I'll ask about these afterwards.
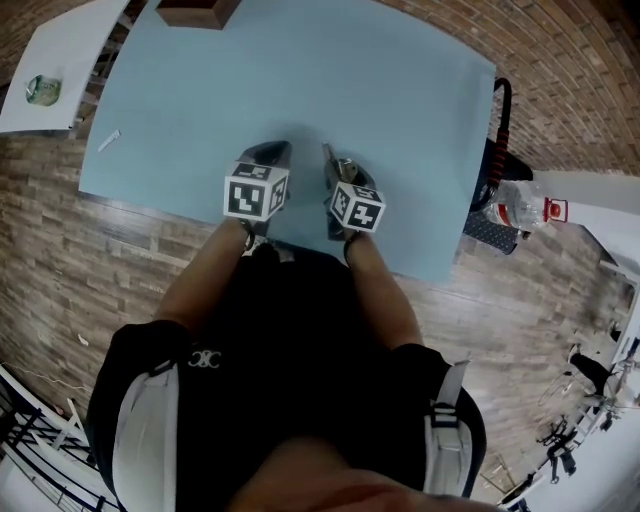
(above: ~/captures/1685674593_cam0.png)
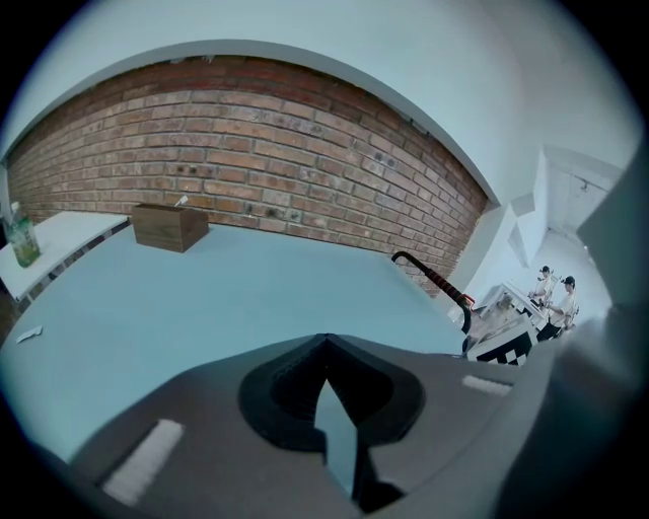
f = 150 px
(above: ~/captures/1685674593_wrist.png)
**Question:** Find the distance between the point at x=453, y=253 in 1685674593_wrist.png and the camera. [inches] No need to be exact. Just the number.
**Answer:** 40

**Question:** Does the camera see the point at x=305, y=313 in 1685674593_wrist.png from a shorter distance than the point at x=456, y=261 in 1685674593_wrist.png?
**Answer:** yep

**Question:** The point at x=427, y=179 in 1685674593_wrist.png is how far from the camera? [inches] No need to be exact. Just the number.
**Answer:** 26

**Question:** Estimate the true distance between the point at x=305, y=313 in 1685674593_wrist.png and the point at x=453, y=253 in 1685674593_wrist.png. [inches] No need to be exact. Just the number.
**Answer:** 51

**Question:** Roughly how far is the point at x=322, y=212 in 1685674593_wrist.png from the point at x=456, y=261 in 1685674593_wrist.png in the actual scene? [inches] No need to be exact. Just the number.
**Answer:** 49

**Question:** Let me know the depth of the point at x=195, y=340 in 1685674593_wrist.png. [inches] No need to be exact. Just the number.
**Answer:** 7

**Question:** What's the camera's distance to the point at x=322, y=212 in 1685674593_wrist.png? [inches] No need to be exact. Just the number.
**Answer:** 25

